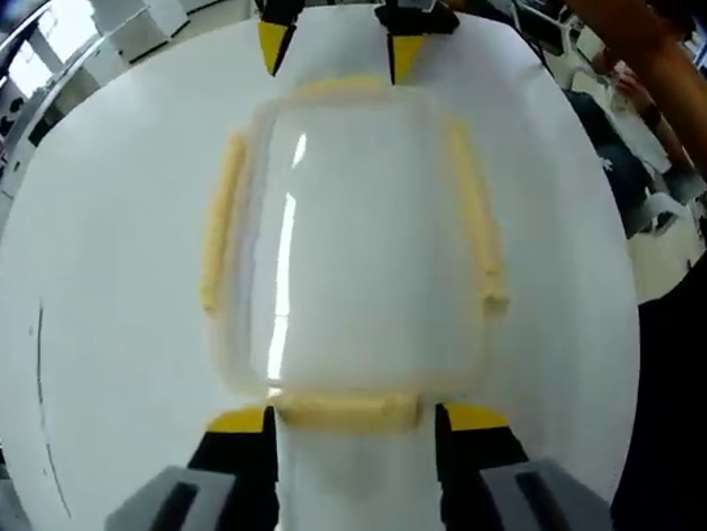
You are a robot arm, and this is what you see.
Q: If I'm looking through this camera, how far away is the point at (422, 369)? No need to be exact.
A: 12 cm
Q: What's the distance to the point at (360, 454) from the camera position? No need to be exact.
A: 11 cm
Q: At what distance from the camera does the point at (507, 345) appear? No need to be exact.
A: 13 cm
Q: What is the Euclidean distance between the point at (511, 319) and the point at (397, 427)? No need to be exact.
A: 8 cm
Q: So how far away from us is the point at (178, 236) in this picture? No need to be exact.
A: 16 cm
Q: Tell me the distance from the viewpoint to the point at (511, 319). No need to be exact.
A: 13 cm
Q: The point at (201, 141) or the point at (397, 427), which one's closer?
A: The point at (397, 427)
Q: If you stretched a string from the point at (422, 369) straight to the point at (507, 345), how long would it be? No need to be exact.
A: 5 cm
